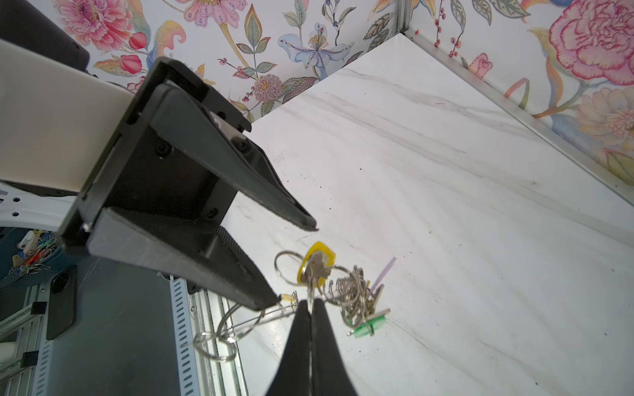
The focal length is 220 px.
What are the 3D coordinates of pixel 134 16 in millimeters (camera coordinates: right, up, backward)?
(-346, 318, -439)

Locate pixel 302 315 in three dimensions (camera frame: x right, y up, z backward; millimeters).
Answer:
(-2, -44, -81)

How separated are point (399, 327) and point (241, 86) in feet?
2.154

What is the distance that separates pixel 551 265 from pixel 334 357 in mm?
483

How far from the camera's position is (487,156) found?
44.7 centimetres

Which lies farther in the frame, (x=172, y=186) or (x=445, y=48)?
(x=445, y=48)

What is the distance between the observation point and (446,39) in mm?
584

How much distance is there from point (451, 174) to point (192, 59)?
2.095 ft

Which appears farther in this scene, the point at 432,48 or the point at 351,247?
the point at 432,48

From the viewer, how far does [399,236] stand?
1.407 ft

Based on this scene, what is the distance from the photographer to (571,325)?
32.0cm

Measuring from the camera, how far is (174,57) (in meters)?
0.517

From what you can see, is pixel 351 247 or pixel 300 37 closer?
pixel 351 247

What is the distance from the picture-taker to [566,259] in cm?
35.0

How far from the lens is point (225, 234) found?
139 millimetres

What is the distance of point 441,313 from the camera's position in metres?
0.364

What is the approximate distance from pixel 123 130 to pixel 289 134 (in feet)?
1.695
